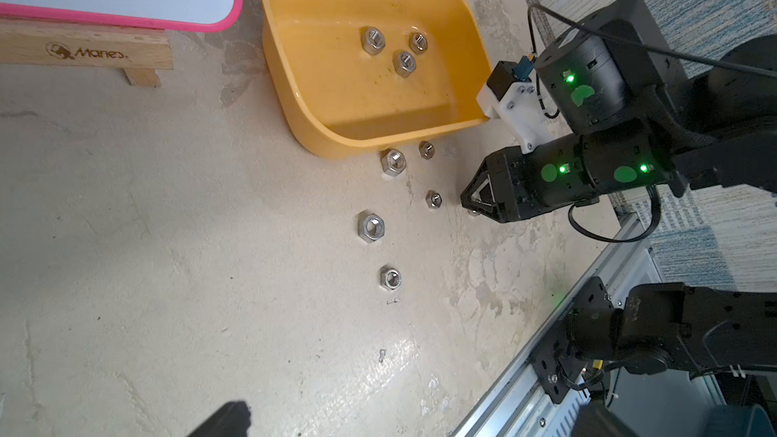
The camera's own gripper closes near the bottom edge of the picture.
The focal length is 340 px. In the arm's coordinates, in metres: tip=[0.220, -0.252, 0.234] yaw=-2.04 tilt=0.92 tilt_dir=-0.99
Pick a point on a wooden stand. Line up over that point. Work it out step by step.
Wooden stand: pixel (50, 48)
Where the gripper would land: (266, 365)
Error right in the image: about -0.147 m
Error up in the image: about 0.168 m
Image right, in the arm's axes = (cos(yaw), sin(yaw)) = (cos(-2.04), sin(-2.04)) = (-0.452, -0.892)
Image up, in the arm's axes = (-sin(yaw), cos(yaw)) = (0.892, -0.452)
Move = error right * image right + error up * image up = -0.147 * (-0.452, -0.892) + 0.168 * (0.892, -0.452) = (0.216, 0.055) m
Goal = tip + move = (0.220, -0.252) + (0.216, 0.055) = (0.436, -0.197) m
Length of the move = sqrt(0.216^2 + 0.055^2) = 0.223 m
Lined up before the move (within 0.02 m)? 0.223 >= 0.02, so no
